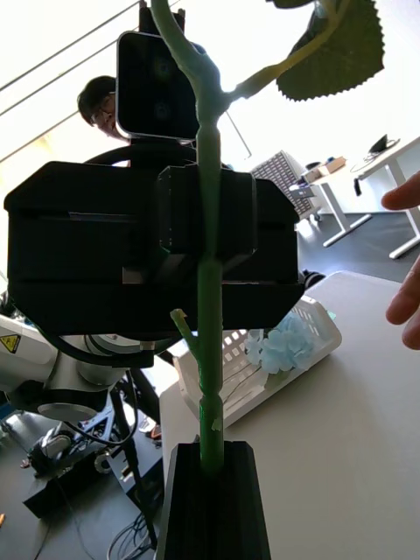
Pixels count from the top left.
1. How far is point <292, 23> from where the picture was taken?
Maybe 294.2 centimeters.
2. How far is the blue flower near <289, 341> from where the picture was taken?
Maybe 71.1 centimeters.
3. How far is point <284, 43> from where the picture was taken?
Maybe 313.6 centimeters.
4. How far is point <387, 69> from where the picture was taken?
Maybe 236.3 centimeters.
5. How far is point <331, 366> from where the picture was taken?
Maybe 74.7 centimeters.
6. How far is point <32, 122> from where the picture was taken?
Maybe 368.2 centimeters.
